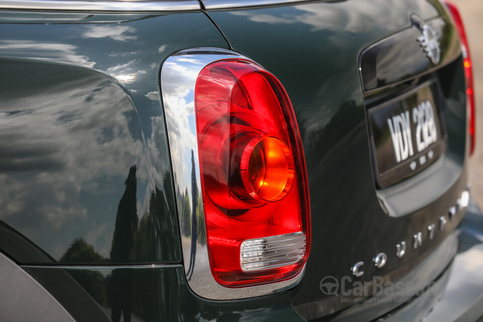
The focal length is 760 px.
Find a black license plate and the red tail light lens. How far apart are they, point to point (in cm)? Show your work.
Black license plate: at (405, 136), depth: about 144.5 cm
Red tail light lens: at (251, 176), depth: about 110.0 cm
Gap in the image plane: about 30.5 cm
Depth gap = 144.5 - 110.0 = 34.5 cm
Distance = sqrt(gap in the image plane^2 + depth gap^2) = sqrt(30.5^2 + 34.5^2) = 46.0 cm
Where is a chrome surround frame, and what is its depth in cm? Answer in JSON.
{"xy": [188, 162], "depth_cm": 107.3}
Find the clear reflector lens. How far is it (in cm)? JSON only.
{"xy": [271, 251], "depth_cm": 113.0}
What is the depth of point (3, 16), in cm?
111.1
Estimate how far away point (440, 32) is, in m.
1.547
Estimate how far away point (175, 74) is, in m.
1.088
